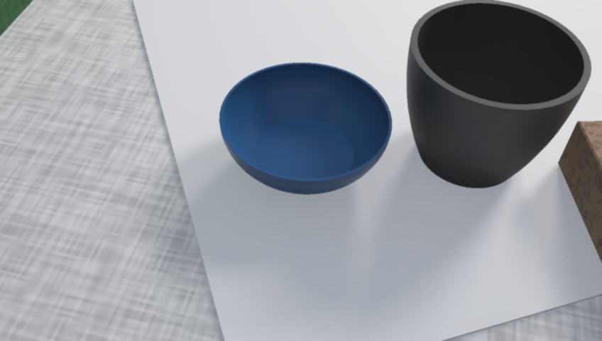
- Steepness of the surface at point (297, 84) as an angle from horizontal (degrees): 63 deg
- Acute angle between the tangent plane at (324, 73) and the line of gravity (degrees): 11 deg
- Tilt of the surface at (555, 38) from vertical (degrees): 2 deg
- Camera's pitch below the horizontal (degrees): 47 deg
